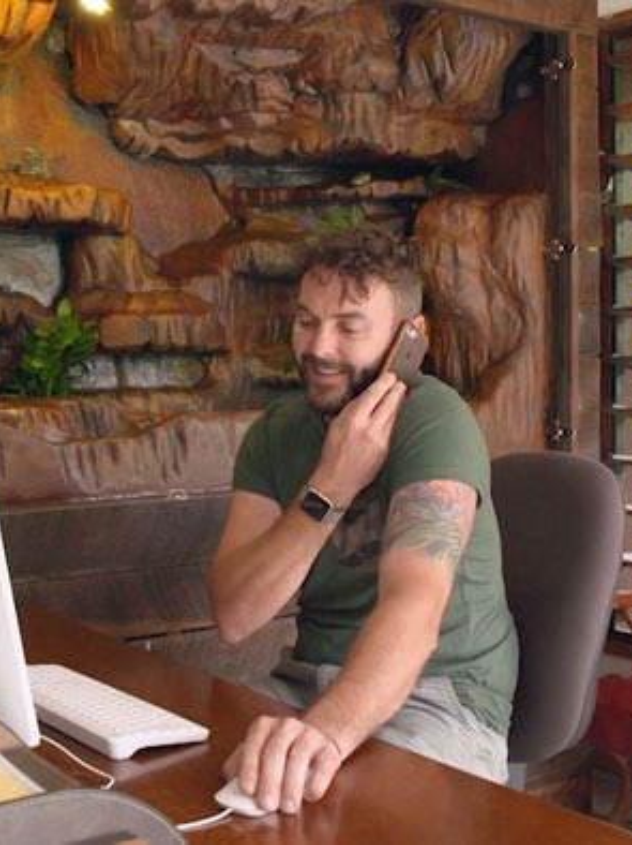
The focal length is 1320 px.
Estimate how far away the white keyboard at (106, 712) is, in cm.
191.6
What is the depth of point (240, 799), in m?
1.55
